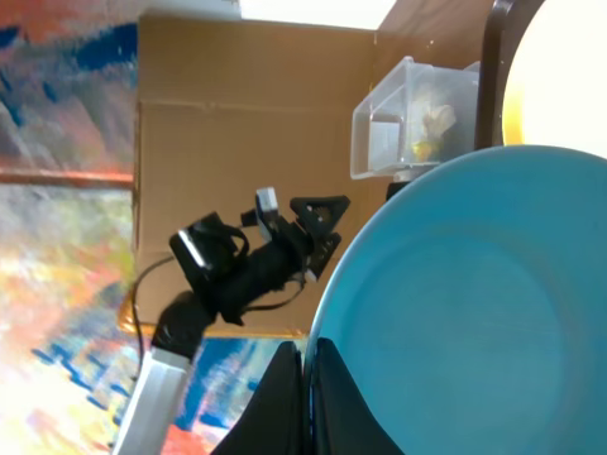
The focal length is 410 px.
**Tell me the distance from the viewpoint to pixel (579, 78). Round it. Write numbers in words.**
Thirty-four centimetres

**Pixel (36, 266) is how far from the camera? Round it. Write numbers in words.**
One hundred seven centimetres

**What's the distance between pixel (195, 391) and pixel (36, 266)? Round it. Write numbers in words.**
Fifty-four centimetres

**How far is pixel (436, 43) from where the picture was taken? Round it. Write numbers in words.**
Sixty-seven centimetres

